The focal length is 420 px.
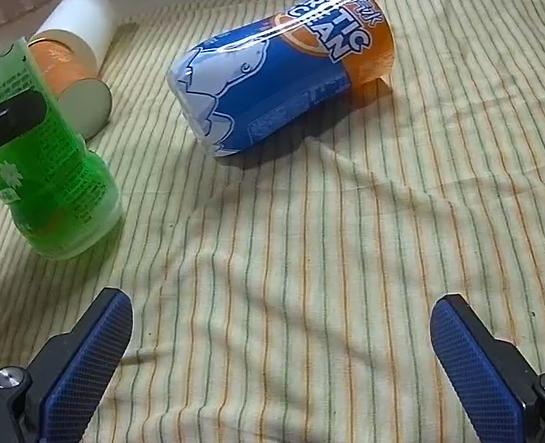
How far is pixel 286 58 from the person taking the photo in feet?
0.681

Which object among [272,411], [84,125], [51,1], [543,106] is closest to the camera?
[272,411]

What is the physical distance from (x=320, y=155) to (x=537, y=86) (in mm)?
151

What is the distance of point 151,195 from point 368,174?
0.130 meters

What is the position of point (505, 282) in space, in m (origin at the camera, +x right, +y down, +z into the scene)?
(0.104, 0.030, 0.165)

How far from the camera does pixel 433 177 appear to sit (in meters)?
0.204

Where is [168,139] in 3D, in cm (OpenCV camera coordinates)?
(-7.1, -5.5, 27.3)

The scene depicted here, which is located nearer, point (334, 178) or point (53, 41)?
point (334, 178)

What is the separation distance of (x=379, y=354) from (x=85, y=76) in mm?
262

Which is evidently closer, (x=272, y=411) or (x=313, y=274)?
(x=272, y=411)

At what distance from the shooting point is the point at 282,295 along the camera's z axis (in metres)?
0.192

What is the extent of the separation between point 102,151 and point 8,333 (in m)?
0.146

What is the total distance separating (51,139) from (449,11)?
0.291 meters

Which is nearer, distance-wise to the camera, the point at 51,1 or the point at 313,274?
the point at 313,274

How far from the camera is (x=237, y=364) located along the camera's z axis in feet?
0.588

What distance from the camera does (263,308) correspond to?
0.626ft

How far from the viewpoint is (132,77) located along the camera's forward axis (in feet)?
1.096

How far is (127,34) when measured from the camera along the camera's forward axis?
0.388m

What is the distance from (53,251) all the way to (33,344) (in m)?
0.059

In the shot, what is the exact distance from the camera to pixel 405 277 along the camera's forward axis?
181 millimetres

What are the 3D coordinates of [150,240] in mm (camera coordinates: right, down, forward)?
(-69, 11, 230)

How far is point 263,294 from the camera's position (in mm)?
193

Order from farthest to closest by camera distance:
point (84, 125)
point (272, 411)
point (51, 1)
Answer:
point (51, 1) > point (84, 125) > point (272, 411)
